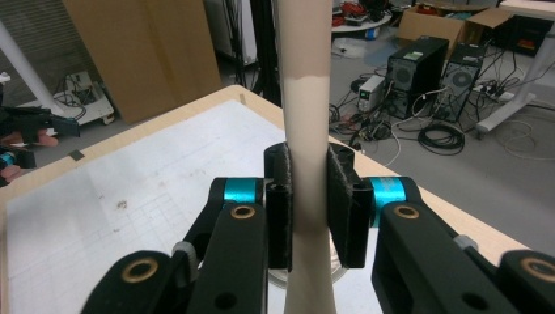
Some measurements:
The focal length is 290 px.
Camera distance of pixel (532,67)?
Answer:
1.43 m
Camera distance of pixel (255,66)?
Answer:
2.18 m
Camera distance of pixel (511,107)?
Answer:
1.54 m
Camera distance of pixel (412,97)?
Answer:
1.58 m
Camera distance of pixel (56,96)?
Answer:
2.05 m
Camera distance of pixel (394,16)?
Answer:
2.80 m
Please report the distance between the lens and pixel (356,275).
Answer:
0.36 m
